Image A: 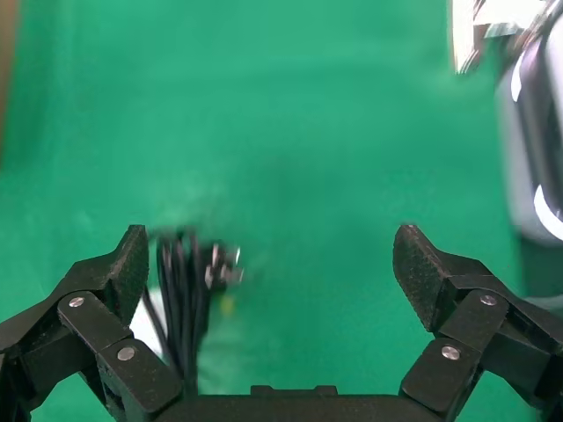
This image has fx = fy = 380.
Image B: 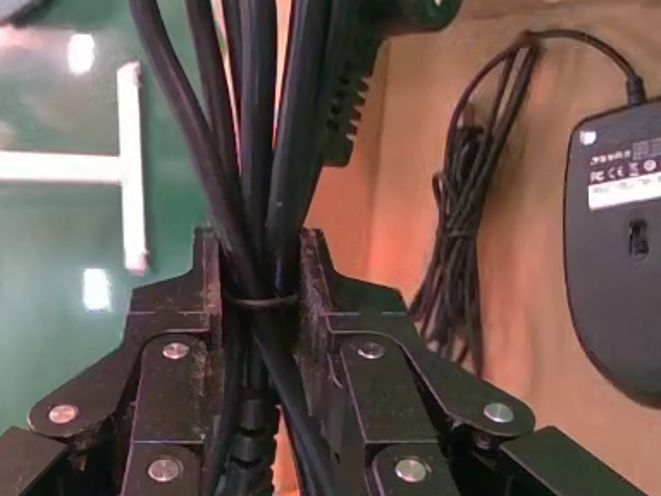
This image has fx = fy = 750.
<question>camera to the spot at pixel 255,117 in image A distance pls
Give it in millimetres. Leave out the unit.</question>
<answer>302</answer>
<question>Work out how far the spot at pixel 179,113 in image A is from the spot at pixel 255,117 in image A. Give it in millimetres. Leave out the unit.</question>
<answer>62</answer>
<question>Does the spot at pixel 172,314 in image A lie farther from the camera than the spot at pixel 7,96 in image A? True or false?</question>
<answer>False</answer>
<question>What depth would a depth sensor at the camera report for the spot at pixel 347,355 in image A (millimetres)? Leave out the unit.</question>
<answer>274</answer>
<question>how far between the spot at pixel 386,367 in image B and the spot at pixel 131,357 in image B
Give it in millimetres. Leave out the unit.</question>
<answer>41</answer>
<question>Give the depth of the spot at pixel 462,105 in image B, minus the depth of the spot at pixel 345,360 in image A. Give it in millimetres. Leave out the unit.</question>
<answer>55</answer>
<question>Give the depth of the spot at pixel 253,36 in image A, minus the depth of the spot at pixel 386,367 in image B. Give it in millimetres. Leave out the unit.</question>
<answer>189</answer>
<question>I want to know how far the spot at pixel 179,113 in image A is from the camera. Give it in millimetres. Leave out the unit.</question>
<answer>306</answer>
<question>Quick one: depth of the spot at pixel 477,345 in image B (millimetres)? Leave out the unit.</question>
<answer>335</answer>
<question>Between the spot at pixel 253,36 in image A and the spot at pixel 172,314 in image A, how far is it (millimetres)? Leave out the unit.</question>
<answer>228</answer>
